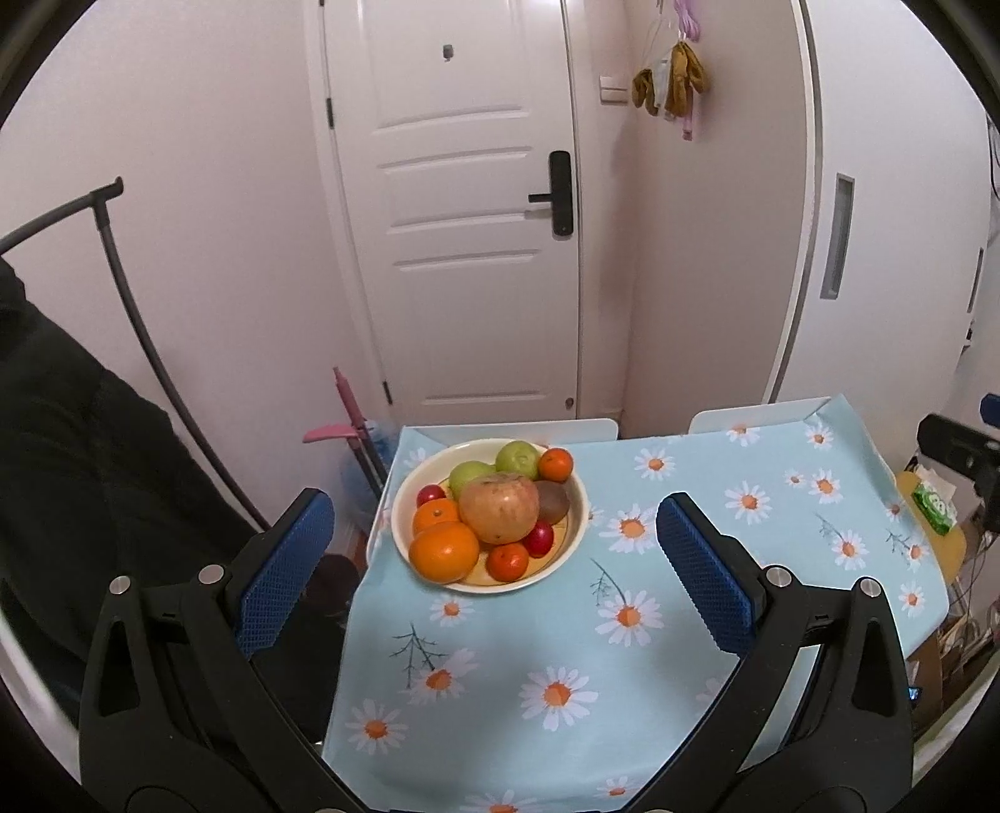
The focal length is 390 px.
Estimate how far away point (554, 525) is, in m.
0.367
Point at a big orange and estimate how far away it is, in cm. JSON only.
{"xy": [445, 551], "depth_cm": 28.3}
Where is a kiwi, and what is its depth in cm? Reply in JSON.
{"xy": [554, 501], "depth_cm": 36.5}
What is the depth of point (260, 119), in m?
0.668
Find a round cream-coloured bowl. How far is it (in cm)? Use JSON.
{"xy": [435, 469], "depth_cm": 43.4}
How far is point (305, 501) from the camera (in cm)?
9.4
